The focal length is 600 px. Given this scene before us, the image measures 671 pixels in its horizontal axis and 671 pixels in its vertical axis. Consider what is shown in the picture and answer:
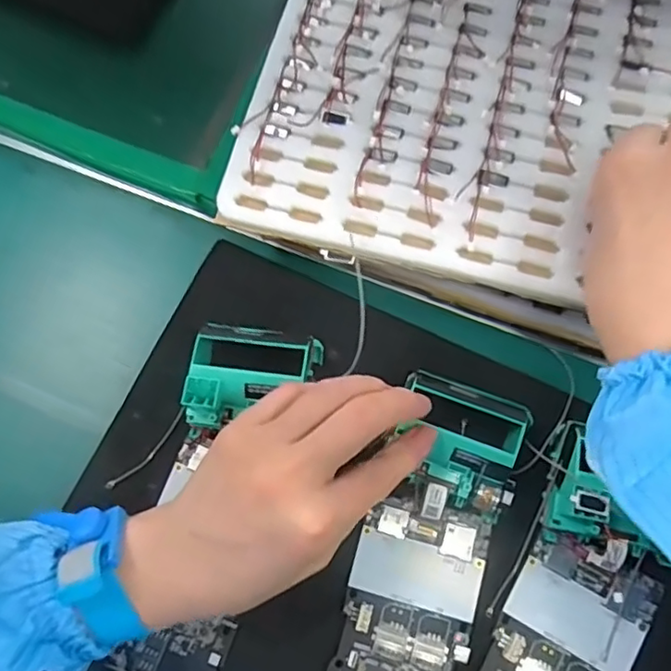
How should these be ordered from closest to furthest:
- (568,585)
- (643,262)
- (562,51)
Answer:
1. (643,262)
2. (568,585)
3. (562,51)

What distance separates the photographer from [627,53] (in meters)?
0.349

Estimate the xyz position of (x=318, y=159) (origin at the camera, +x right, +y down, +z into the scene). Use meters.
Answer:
(-0.010, -0.096, 0.337)

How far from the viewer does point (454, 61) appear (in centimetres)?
35.0

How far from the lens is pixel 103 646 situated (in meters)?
0.262

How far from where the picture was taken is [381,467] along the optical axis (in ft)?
0.936

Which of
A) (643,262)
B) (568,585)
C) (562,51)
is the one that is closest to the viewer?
(643,262)

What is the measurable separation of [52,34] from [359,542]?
0.368m

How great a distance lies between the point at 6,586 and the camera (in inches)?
9.81

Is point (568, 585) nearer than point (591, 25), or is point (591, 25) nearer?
point (568, 585)

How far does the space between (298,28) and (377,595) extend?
32.2cm

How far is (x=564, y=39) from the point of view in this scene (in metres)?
0.354

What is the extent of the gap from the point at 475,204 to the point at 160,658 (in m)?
0.292

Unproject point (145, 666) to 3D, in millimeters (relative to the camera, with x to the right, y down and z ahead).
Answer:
(-100, 174, 306)

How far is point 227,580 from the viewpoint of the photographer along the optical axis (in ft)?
0.819

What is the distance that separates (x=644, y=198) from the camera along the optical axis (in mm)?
245

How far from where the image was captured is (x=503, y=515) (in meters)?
0.324

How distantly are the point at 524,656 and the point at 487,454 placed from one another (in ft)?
0.351

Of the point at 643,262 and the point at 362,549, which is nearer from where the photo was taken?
the point at 643,262

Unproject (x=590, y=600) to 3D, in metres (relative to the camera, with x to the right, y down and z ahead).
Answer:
(0.133, 0.140, 0.312)

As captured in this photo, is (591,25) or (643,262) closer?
(643,262)

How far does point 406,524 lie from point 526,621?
7.9 centimetres

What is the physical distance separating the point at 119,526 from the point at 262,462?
76 millimetres
